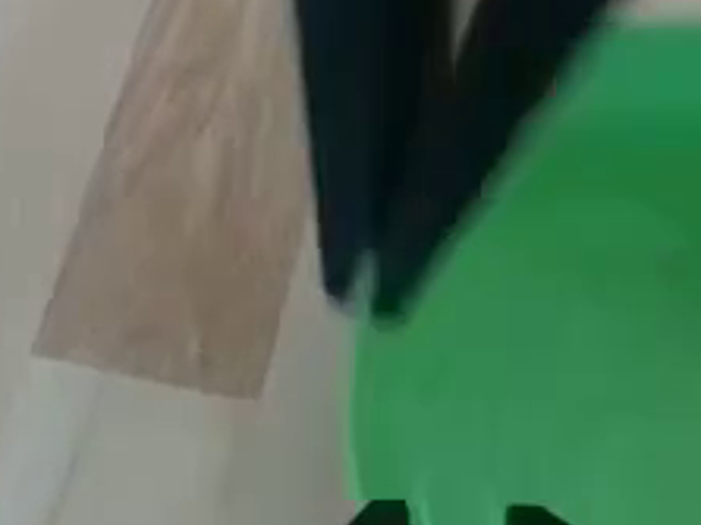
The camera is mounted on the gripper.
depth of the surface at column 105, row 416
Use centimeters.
19.5 cm

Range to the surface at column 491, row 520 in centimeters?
17.3 cm

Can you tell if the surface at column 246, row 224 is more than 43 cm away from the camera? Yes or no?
no

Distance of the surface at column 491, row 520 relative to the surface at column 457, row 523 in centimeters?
0.6 cm

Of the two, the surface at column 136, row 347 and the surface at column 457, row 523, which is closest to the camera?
the surface at column 457, row 523

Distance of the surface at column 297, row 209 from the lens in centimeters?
21.1 cm

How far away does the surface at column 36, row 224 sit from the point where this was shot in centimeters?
21.1 cm

